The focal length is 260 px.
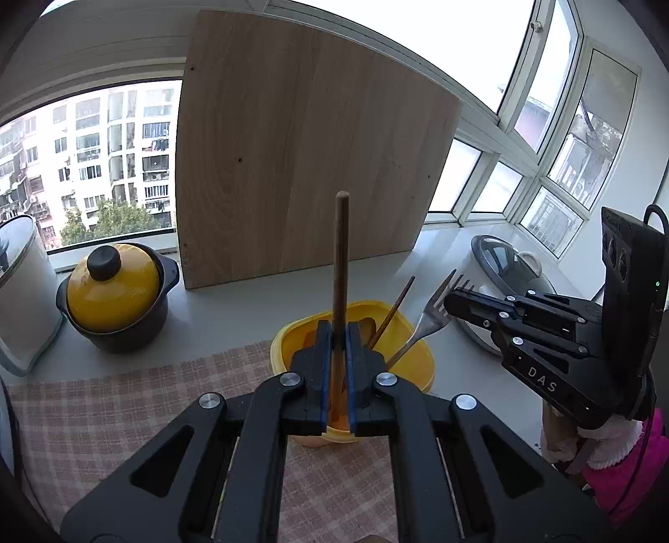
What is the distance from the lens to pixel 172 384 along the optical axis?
253mm

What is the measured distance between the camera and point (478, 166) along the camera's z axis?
82.1cm

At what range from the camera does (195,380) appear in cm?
27.0

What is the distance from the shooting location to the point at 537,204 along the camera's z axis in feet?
4.11

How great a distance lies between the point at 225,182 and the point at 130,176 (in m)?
0.21

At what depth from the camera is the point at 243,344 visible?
0.34 m

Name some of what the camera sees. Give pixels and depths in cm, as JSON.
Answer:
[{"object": "wooden spoon", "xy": [366, 330], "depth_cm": 28.0}, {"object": "metal fork", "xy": [431, 318], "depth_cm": 19.6}, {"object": "long wooden stick", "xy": [341, 267], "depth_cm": 10.7}]

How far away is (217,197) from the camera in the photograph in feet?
1.05

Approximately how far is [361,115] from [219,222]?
10.82 inches

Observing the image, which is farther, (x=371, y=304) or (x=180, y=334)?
(x=180, y=334)

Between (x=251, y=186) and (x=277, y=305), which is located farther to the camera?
(x=277, y=305)

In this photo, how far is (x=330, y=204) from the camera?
0.44m

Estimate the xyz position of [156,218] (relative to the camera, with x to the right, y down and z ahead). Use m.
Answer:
(-0.342, -0.089, 0.400)

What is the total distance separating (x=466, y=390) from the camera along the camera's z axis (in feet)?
1.21

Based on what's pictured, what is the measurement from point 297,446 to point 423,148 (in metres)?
0.56

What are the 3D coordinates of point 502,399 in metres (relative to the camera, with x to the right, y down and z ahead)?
(0.321, 0.260, 0.368)

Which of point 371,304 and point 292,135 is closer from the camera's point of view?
point 371,304

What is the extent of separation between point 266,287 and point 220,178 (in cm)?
20.2
